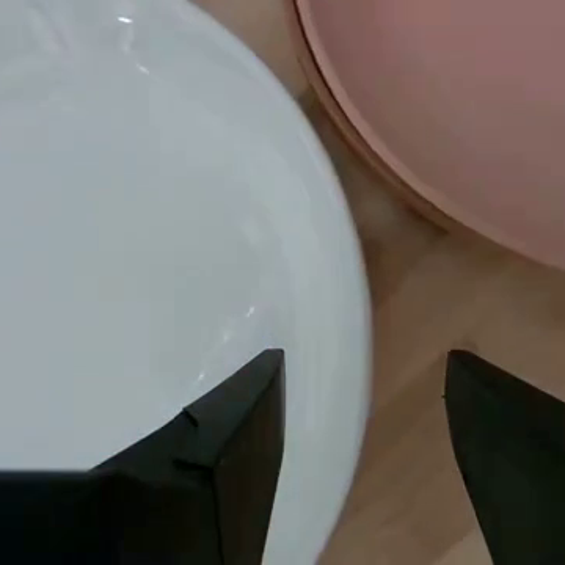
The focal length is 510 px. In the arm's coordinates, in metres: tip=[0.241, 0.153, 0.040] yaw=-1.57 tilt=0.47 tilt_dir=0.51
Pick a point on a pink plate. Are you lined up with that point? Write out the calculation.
Pink plate: at (551, 127)
Spot straight below the gripper: (377, 358)
Error right in the image ≈ 0.052 m
Error up in the image ≈ 0.068 m
Image right, in the arm's axes = (cos(yaw), sin(yaw)) = (cos(-1.57), sin(-1.57)) = (0.001, -1.000)
Image up, in the arm's axes = (-sin(yaw), cos(yaw)) = (1.000, 0.001)
Move = error right × image right + error up × image up = 0.052 × (0.001, -1.000) + 0.068 × (1.000, 0.001) = (0.068, -0.052) m
New position = tip + move = (0.241, 0.153) + (0.068, -0.052) = (0.309, 0.101) m
Length of the move = √(0.068² + (-0.052)²) = 0.086 m
Lined up (within 0.02 m)? 0.086 ≥ 0.02, so no
